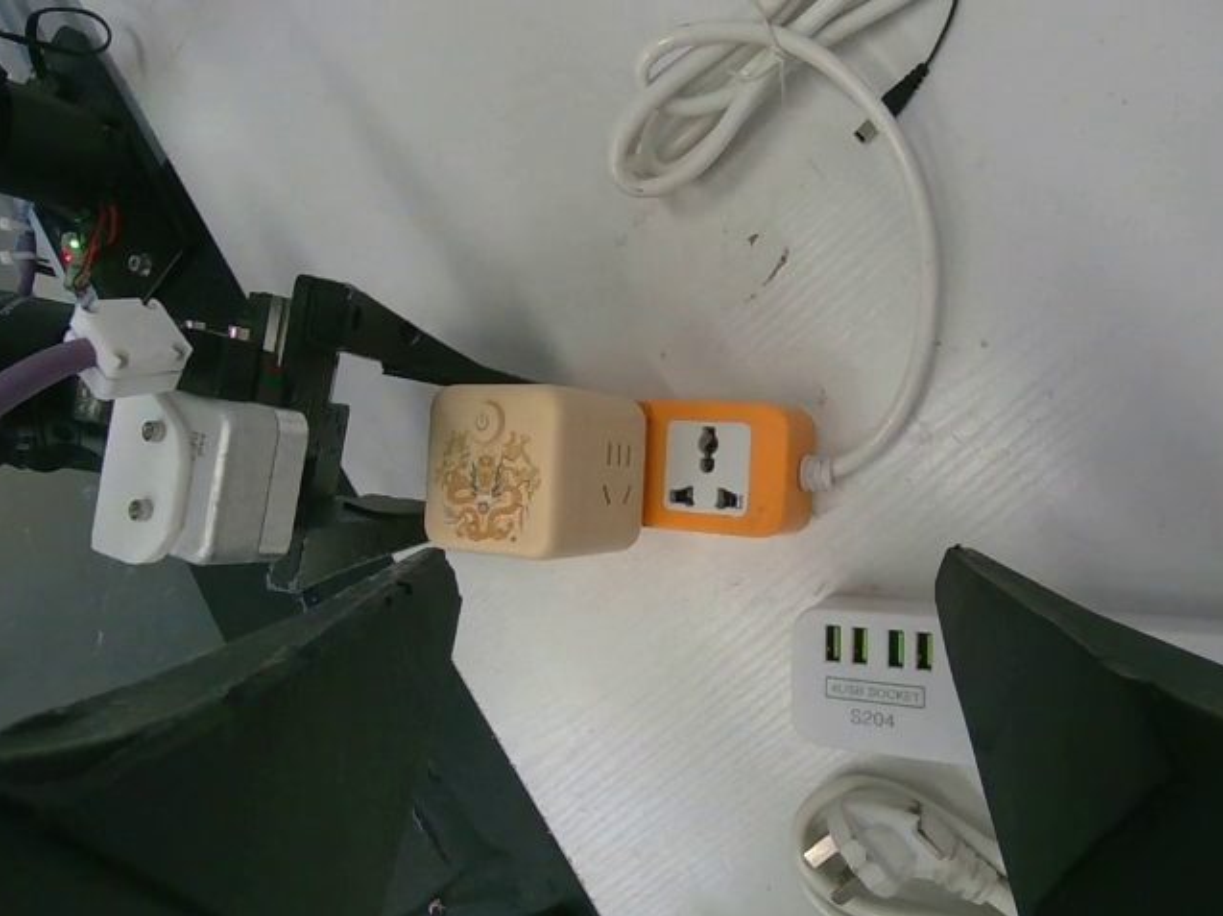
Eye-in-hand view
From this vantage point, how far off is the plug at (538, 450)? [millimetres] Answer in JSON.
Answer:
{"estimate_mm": 262}
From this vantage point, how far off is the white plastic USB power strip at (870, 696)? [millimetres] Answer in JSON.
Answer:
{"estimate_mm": 281}
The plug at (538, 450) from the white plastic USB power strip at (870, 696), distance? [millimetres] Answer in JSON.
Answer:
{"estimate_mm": 138}
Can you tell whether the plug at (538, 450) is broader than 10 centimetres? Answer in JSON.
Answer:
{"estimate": false}
